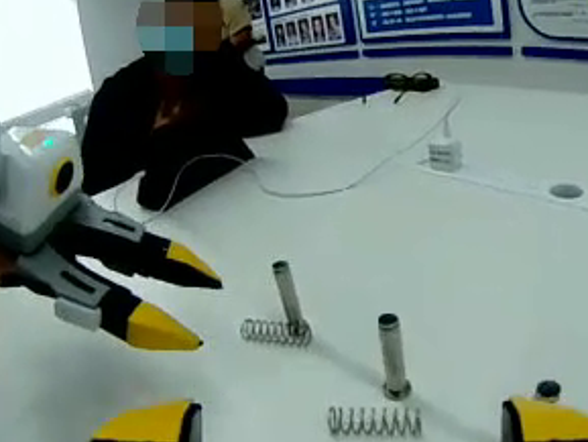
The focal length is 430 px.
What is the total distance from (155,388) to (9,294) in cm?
32.9

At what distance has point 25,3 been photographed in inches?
134.88

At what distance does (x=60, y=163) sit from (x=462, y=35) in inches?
97.14

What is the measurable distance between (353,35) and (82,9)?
304.7 centimetres

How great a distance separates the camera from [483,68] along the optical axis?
2.173 metres

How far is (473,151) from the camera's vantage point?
0.579 meters

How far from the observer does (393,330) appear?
0.213 metres

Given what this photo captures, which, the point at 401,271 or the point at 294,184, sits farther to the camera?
the point at 294,184

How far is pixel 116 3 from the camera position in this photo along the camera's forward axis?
4025mm

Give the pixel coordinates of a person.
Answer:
(186,108)

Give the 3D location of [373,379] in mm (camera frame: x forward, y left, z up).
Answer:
(254, -48, -100)

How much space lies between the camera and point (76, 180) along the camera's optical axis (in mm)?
269

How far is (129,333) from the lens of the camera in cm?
23.2

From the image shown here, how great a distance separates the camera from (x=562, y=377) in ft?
0.681

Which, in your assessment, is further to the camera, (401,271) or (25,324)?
(25,324)

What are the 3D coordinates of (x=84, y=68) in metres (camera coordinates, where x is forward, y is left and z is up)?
(4.048, 2.323, 1.600)

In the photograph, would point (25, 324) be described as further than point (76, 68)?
No

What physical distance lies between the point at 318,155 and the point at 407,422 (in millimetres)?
530
